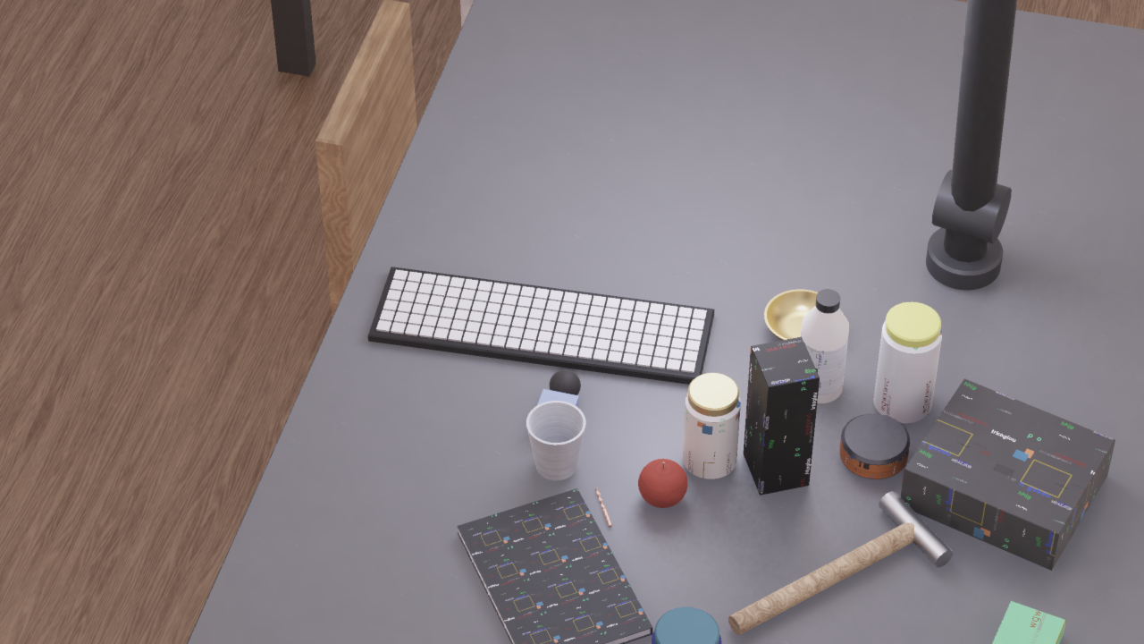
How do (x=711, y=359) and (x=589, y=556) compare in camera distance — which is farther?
(x=711, y=359)

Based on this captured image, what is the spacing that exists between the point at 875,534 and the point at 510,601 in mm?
453

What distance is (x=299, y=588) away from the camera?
3.070 metres

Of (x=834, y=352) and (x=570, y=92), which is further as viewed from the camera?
(x=570, y=92)

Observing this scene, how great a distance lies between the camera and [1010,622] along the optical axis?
299.6cm

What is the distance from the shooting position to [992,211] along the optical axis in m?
3.329

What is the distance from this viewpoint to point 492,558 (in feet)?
10.120

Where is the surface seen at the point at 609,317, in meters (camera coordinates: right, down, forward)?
(0.048, -0.005, 3.363)

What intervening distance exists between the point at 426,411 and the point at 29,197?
5.526ft

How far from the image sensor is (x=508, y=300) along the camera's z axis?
3384 millimetres

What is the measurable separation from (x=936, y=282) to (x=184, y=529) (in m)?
1.381

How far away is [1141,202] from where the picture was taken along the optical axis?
3538 millimetres

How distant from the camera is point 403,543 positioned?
311.9cm

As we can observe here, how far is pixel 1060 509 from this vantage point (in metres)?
3.066

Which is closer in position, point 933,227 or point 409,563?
point 409,563

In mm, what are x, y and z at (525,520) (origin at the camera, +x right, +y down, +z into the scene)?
(-57, 239, 3126)

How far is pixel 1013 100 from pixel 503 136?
2.394ft
